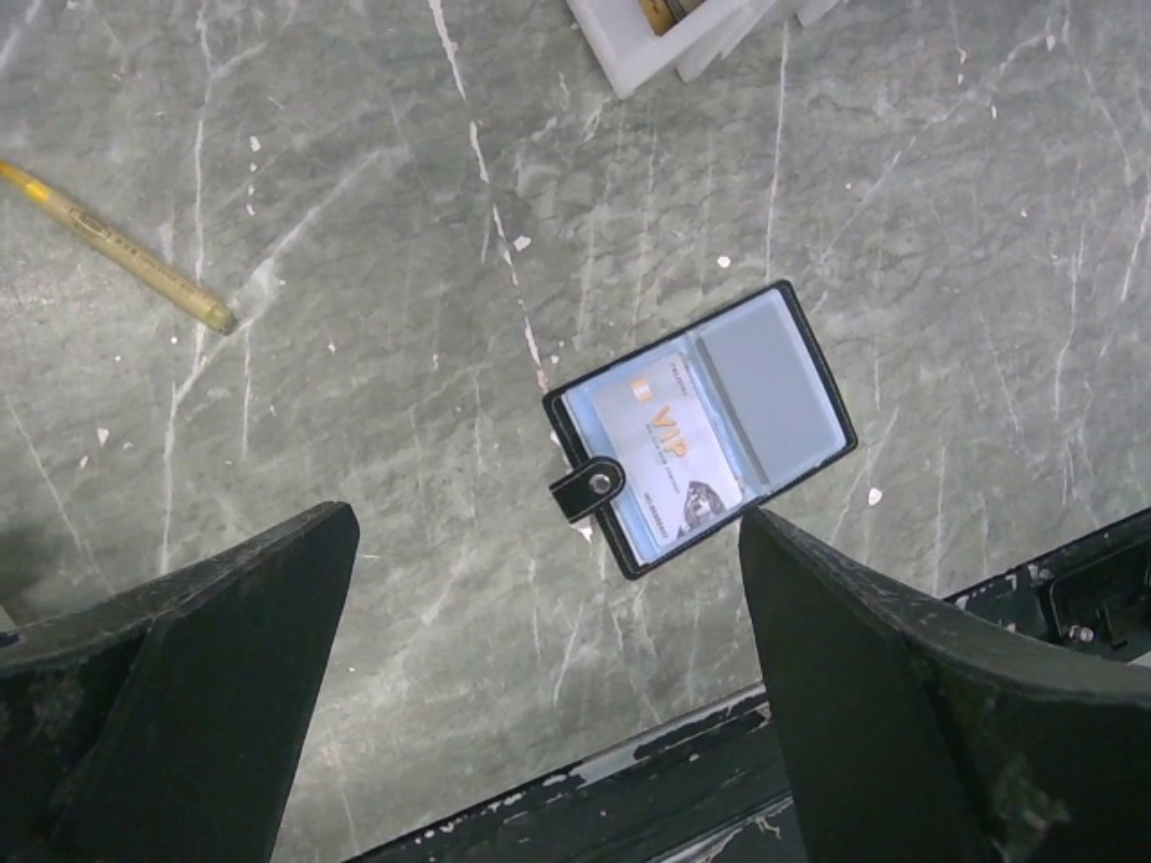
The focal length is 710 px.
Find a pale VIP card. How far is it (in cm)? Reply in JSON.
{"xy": [660, 432], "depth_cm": 35.8}
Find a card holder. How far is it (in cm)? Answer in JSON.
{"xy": [713, 418], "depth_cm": 36.7}
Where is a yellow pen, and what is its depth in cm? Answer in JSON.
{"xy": [173, 286], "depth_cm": 29.8}
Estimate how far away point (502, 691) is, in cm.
33.8
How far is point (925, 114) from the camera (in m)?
0.430
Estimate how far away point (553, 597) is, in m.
0.347
